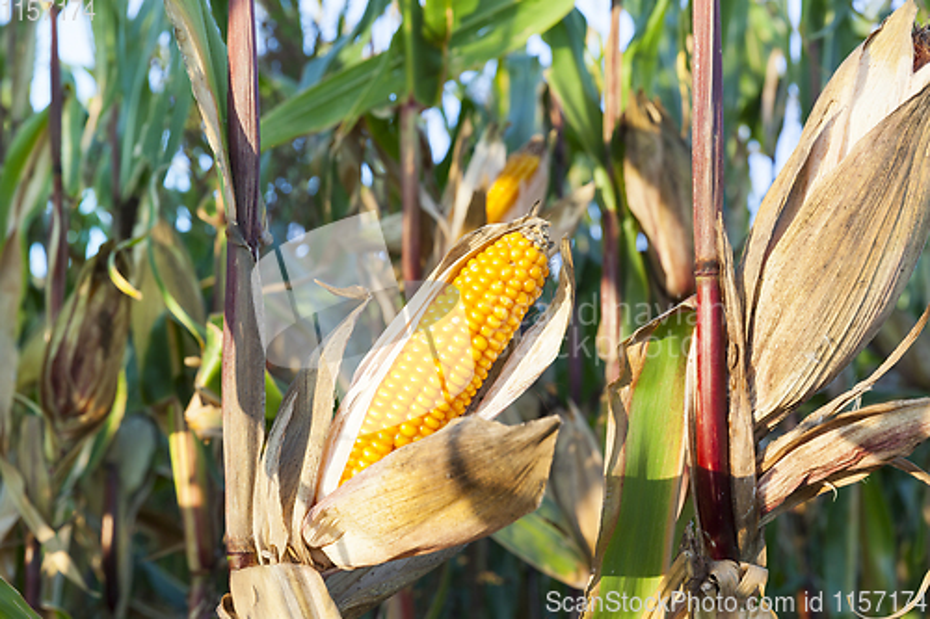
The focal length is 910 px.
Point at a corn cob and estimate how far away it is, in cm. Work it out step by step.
Position in the image: (451, 350)
Edges: (343, 482), (534, 242)
Span in the image = sqrt((534 - 343)**2 + (482 - 242)**2) = 307 px
Real span ~ 16.7 cm
Depth = focal length * real span / span in the image = 910 * 16.7 / 307 = 49.5 cm
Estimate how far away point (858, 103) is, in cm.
49.9
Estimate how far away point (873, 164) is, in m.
0.47
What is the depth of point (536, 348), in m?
0.52
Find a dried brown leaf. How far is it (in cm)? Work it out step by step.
Position in the image: (436, 493)
Edges: (307, 543), (555, 441)
Span in the image = sqrt((555 - 307)**2 + (543 - 441)**2) = 268 px
Real span ~ 12.8 cm
Depth = focal length * real span / span in the image = 910 * 12.8 / 268 = 43.5 cm
